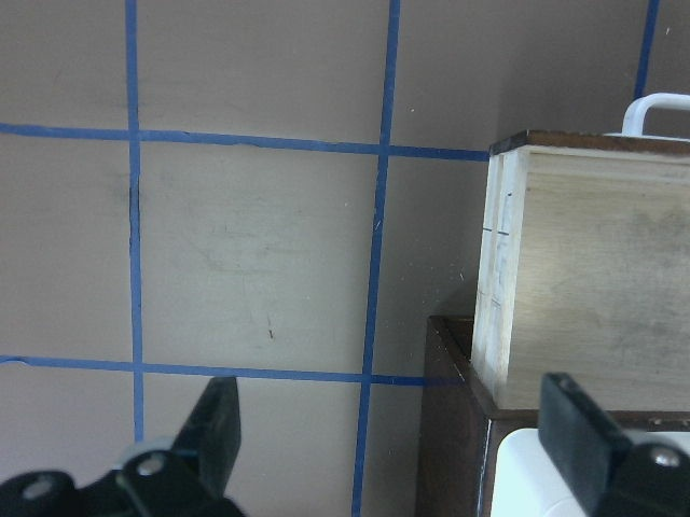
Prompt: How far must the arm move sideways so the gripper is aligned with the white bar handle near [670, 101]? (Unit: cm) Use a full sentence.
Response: The left-right offset of the white bar handle near [670, 101] with respect to the end effector is 19.7 cm to the right.

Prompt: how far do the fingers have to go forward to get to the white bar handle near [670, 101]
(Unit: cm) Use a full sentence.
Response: Measured along the approach axis, the fingertips are short of the white bar handle near [670, 101] by 20.9 cm.

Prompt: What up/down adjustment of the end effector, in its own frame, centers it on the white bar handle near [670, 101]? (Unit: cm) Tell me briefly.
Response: It's 10.4 cm up.

